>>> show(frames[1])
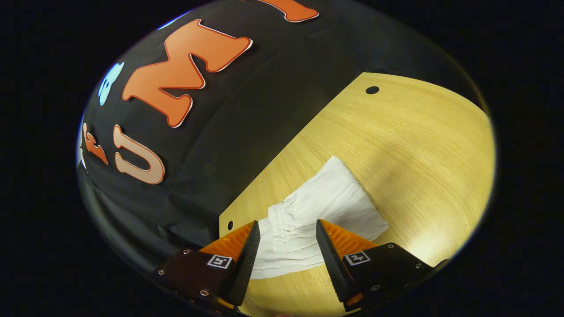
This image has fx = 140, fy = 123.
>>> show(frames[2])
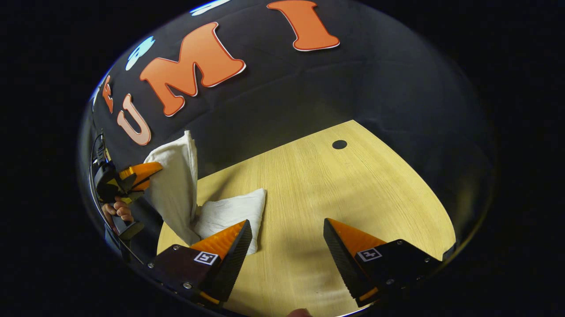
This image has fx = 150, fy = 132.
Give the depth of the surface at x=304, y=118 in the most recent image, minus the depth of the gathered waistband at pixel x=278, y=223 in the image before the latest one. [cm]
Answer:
15.2 cm
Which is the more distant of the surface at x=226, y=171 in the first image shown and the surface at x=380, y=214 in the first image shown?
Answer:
The surface at x=226, y=171 in the first image shown
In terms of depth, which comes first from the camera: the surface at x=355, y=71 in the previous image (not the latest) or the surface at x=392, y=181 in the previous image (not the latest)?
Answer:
The surface at x=392, y=181 in the previous image (not the latest)
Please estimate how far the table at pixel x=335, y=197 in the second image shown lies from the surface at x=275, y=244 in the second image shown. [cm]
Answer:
19.4 cm
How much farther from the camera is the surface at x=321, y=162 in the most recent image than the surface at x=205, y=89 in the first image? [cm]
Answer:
12.7 cm
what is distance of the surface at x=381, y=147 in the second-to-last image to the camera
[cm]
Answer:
26.1 cm
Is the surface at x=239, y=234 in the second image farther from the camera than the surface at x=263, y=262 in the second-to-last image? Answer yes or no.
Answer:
No
